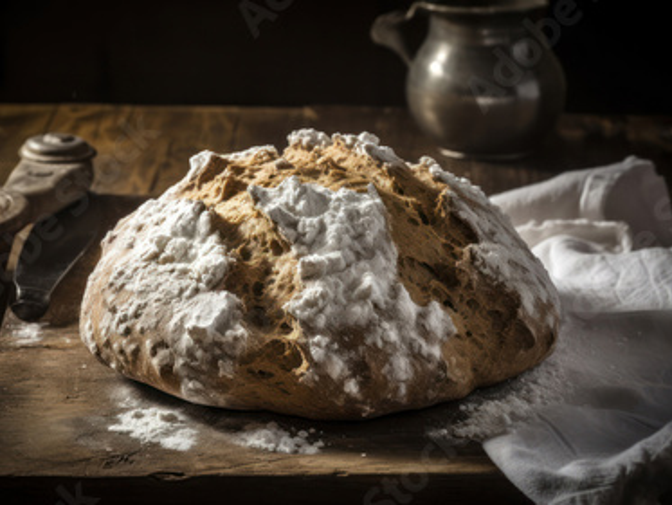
**Question:** Along its longest axis, how long is the round loaf of bread at x=319, y=285?
A. 90 mm B. 142 mm C. 225 mm
**Answer:** C.

